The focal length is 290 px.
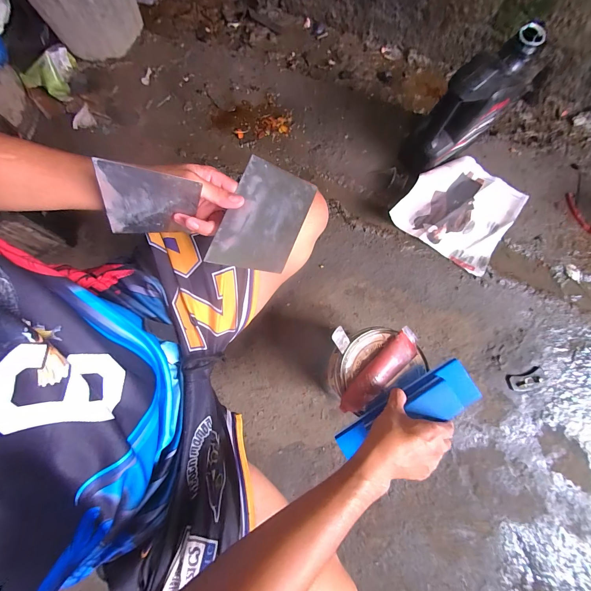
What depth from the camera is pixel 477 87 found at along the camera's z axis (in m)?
0.524

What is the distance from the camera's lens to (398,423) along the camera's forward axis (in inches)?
14.95

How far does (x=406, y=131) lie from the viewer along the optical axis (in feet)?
2.559

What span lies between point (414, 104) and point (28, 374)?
103.7cm

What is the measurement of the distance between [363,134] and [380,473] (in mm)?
807

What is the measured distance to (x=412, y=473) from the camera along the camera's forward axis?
14.40 inches

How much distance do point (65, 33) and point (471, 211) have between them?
115.9 cm

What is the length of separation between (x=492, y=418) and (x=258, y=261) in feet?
2.294

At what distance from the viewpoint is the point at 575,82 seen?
78.0 centimetres

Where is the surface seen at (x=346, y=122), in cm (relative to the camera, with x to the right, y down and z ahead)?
(14.3, -48.3, 80.7)

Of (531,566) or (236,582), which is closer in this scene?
(236,582)

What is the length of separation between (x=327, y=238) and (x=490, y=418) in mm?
586

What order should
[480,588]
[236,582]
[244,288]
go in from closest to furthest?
[236,582]
[244,288]
[480,588]

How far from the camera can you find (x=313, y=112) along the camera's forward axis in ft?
2.665

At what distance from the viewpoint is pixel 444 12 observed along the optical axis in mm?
750

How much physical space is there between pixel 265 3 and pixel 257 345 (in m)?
1.028

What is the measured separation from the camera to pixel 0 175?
29.8 cm

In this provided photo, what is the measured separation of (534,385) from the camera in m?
0.690

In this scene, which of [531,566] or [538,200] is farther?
[538,200]

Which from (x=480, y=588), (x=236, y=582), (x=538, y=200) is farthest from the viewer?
(x=538, y=200)

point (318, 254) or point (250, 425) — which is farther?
point (318, 254)

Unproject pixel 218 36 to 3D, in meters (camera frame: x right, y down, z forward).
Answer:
(-0.239, -0.800, 0.893)

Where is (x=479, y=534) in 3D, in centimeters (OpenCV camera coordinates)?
(40.5, 52.6, 63.8)
